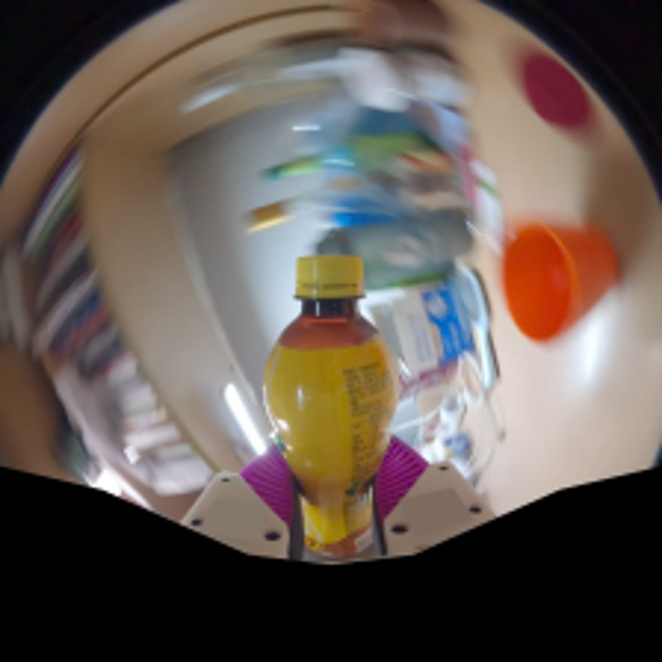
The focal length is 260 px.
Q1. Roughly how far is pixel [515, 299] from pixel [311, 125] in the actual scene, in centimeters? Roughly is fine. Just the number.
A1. 35

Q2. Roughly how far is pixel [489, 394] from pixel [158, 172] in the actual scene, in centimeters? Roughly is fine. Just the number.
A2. 75

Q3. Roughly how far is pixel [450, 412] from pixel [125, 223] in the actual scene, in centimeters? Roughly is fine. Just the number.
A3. 69

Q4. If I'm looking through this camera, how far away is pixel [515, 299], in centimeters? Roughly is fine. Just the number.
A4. 15

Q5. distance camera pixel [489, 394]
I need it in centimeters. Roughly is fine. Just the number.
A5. 37

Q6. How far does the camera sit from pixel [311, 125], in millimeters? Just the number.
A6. 286

